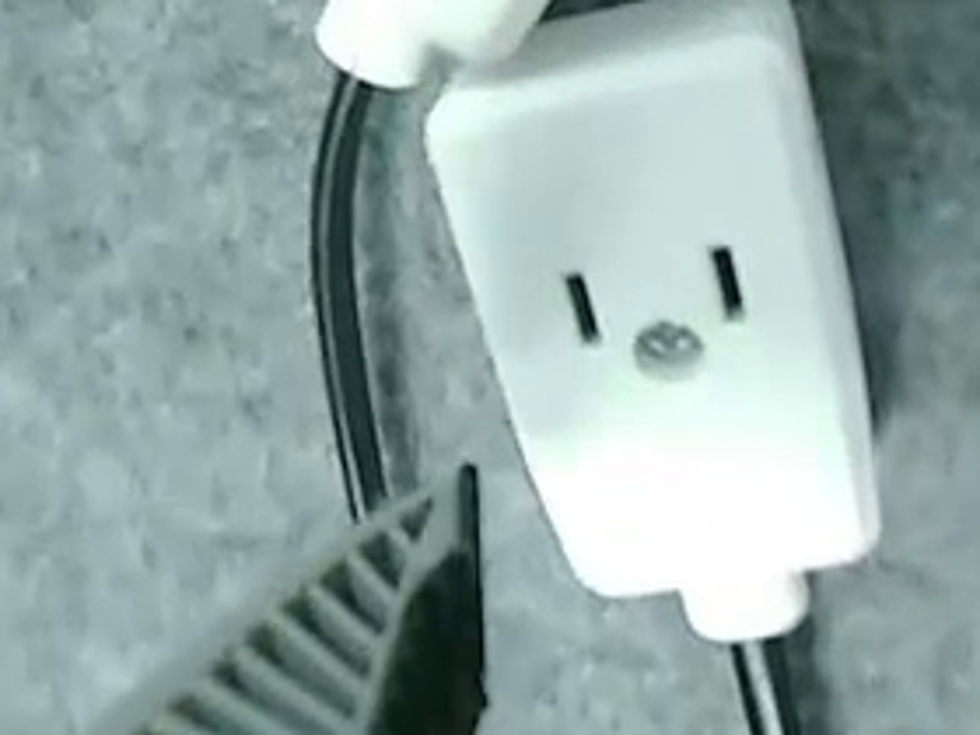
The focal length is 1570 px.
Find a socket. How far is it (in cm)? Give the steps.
Pixel: (663, 295)
Edge pixels: (495, 365), (850, 287)
Size in the image = √((850 − 495)² + (365 − 287)²) = 363 px
Real size ≈ 3.0 cm
Distance = focal length × real size / size in the image = 1570 × 3.0 / 363 = 13.0 cm
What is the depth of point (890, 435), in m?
0.150
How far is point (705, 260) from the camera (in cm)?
12.4
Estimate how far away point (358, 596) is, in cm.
10.8
